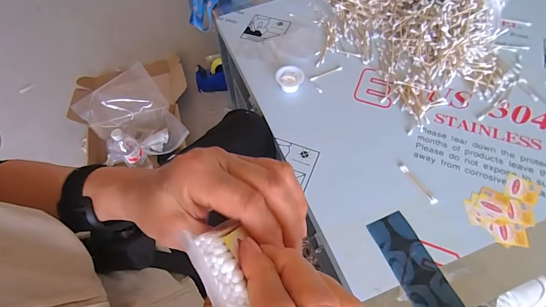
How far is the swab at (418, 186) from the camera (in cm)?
48.9
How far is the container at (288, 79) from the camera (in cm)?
60.8
